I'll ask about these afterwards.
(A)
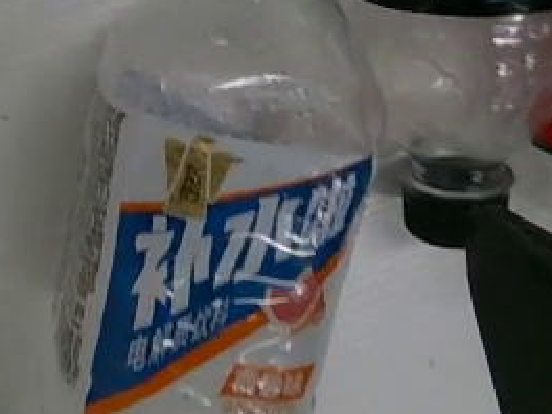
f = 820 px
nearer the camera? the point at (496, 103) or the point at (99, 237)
The point at (99, 237).
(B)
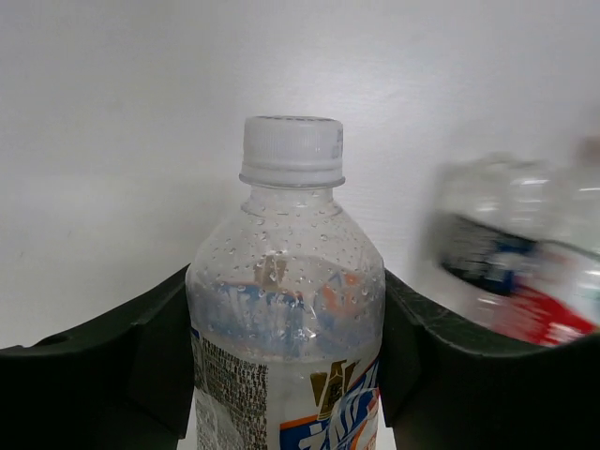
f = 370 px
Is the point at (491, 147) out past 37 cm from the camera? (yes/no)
No.
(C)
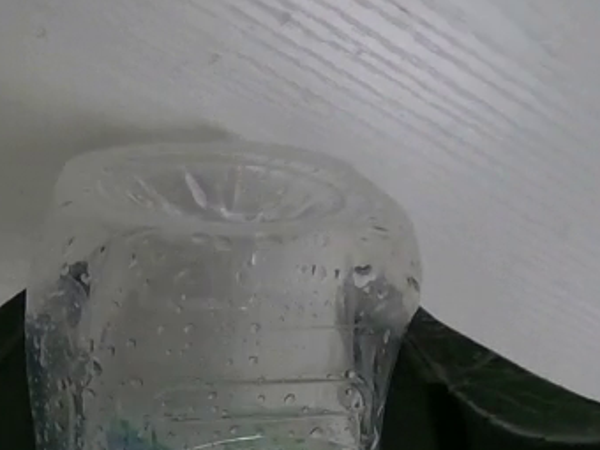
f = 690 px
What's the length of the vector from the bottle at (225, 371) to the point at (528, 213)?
11.9 cm.
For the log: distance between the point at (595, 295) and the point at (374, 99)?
9.9 cm.
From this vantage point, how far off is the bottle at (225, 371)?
11.9 cm.
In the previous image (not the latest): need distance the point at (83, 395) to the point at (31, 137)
22.8 cm.
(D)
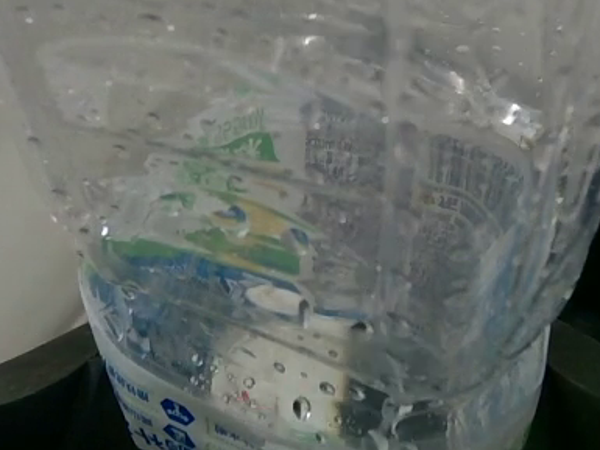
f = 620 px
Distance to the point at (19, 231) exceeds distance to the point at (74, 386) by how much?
65.7 cm.
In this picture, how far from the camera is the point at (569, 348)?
8.9 cm.
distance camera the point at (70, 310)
84.6 cm.
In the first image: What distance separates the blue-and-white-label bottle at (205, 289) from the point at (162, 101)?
4.1 cm.
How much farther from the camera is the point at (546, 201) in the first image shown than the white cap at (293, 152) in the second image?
13.6 cm.
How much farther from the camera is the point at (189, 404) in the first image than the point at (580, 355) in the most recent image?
9.9 cm.
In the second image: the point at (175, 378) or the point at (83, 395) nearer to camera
The point at (83, 395).
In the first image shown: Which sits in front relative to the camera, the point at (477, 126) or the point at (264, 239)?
The point at (264, 239).
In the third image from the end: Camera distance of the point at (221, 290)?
9.9 cm.
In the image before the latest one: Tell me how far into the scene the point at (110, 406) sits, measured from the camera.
11.5 cm.
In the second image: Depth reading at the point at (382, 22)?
24.6 cm.
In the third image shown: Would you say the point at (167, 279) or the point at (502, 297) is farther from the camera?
The point at (502, 297).
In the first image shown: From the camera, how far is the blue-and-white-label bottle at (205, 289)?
17.5 cm.
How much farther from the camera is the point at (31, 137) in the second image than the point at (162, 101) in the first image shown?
6.2 cm.
